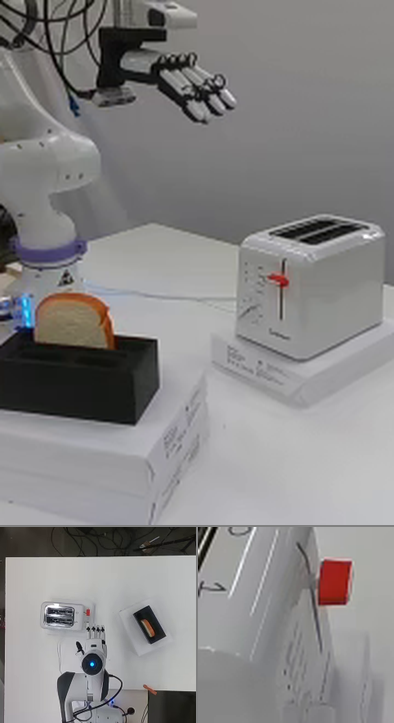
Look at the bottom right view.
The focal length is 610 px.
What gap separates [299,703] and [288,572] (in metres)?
0.083

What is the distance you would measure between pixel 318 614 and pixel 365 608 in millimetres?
218

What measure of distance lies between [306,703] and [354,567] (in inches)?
12.21

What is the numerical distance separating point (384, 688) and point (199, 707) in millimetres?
266

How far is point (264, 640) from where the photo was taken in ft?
1.062

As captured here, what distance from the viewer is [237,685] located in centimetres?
31.9

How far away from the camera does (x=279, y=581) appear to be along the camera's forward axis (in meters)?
0.347

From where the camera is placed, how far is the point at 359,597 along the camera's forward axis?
646 mm

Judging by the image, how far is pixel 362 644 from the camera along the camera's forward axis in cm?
53.2

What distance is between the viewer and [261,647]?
320 mm

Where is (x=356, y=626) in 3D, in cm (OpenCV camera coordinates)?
(6.2, 0.1, 62.0)

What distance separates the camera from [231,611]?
32.1 cm

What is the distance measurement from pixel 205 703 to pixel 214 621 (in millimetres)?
47

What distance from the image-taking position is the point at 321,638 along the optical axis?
0.439 m

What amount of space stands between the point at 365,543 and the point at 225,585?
39.8cm

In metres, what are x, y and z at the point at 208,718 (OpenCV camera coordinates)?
(-0.047, 0.051, 0.340)

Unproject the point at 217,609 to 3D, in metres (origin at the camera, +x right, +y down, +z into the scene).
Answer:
(-0.041, -0.008, 0.322)

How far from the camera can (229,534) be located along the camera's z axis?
36.3cm
